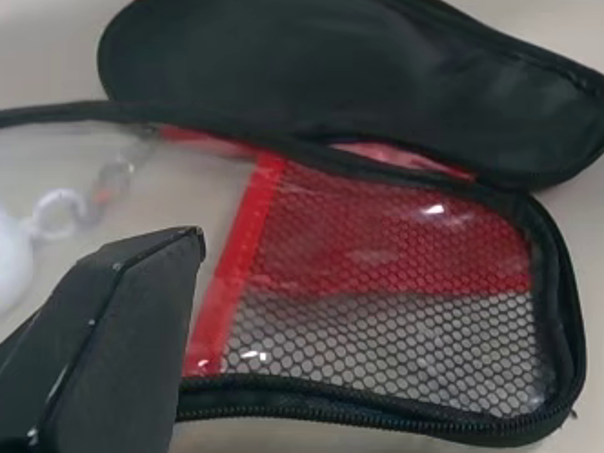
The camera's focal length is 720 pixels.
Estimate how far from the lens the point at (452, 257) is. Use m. 0.258
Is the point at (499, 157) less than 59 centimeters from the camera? yes
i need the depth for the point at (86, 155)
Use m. 0.320
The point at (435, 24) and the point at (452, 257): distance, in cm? 18.0
